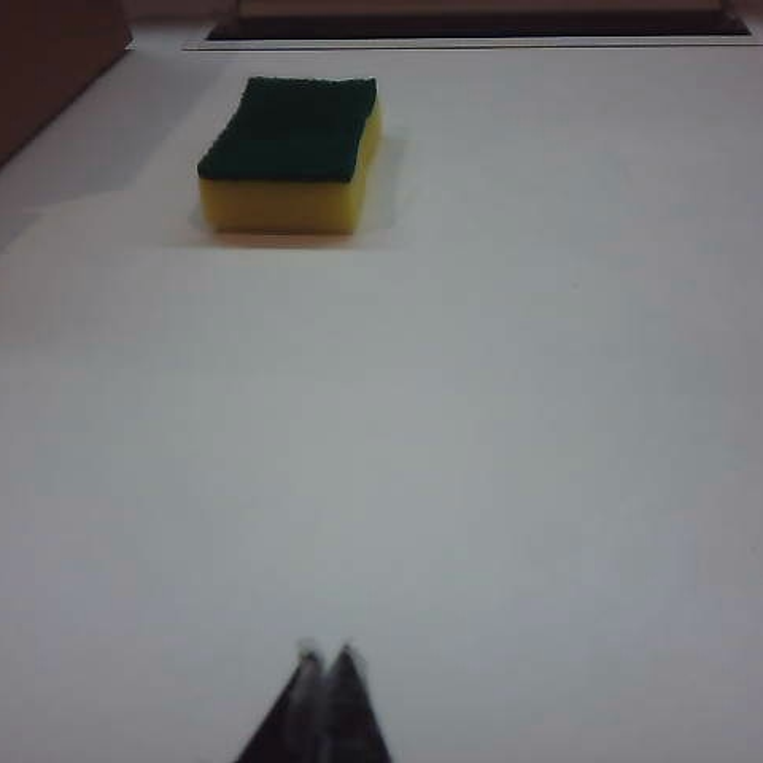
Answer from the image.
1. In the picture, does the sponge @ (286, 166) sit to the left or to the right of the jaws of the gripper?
left
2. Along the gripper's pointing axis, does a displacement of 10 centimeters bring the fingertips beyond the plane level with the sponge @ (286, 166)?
no
